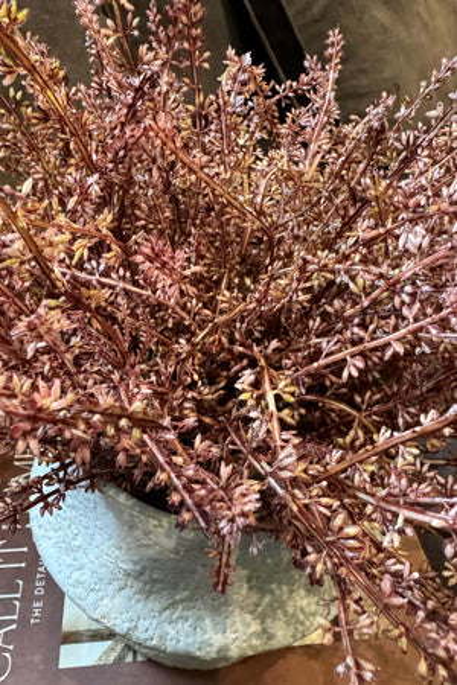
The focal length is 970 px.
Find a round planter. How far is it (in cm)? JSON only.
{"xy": [174, 583], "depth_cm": 62.4}
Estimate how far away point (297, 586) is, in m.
0.642
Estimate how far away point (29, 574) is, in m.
0.731
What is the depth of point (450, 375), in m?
0.514
